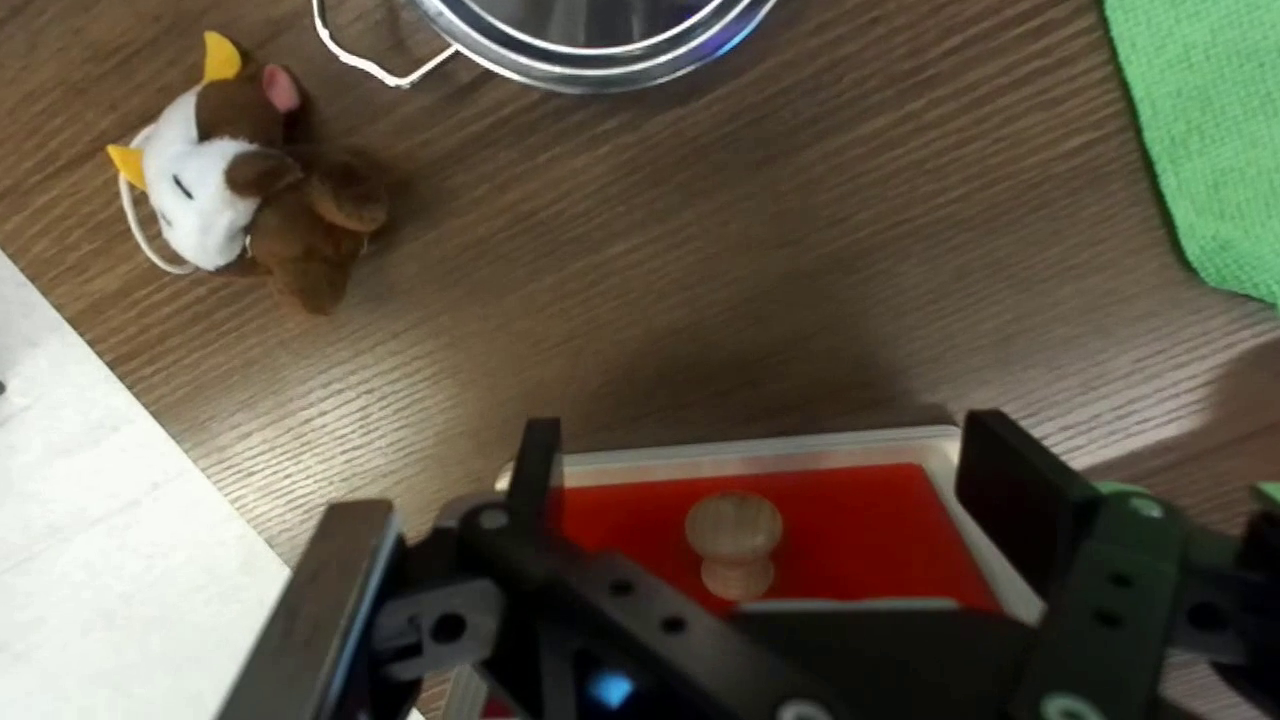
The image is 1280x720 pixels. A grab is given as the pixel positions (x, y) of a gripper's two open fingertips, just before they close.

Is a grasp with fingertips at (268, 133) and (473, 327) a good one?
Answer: No

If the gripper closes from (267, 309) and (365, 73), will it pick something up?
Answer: Yes

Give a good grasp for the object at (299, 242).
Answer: [[181, 65], [386, 301]]

